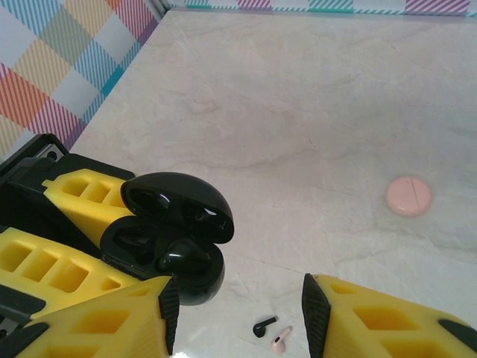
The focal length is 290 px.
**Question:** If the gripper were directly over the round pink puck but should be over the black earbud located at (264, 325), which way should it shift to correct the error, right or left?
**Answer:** left

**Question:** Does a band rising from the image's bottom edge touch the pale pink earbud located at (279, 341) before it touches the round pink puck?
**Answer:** yes

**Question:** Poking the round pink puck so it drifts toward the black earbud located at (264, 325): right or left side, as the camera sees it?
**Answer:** right

